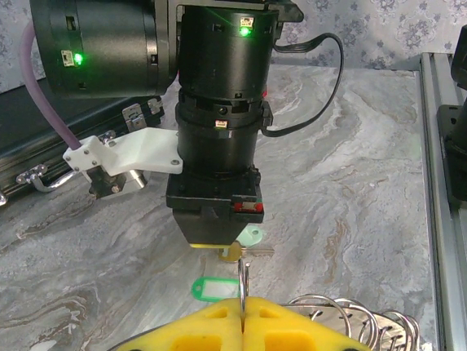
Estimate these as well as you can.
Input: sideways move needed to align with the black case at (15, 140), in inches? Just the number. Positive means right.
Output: -10
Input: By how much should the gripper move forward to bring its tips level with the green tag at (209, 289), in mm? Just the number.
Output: 149
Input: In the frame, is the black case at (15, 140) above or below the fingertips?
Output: above
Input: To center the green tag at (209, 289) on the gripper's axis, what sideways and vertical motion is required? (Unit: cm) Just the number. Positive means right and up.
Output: (-3, -12)
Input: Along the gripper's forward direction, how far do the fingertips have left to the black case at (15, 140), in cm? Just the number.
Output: 29
